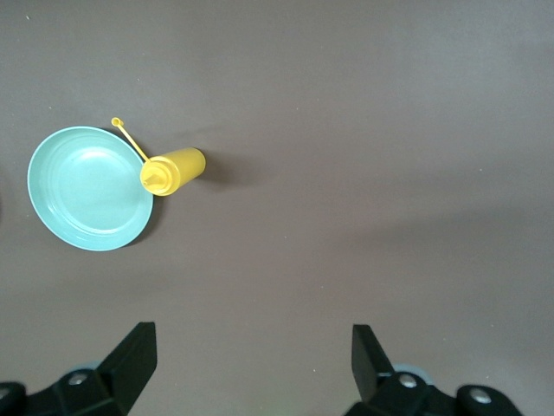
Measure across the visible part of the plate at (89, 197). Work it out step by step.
True span ~ 19.6 cm
Edge pixels: (69, 128), (108, 249)
Span in the image = sqrt((108 - 69)**2 + (249 - 128)**2) = 127 px
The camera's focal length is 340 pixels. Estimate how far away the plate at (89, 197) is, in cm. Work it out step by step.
Depth = focal length * true span / span in the image = 340 * 19.6 / 127 = 52.5 cm
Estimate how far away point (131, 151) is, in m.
0.503
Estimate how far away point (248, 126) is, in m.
0.509
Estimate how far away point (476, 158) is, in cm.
51.1
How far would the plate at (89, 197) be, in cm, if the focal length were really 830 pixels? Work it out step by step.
Depth = focal length * true span / span in the image = 830 * 19.6 / 127 = 128.1 cm
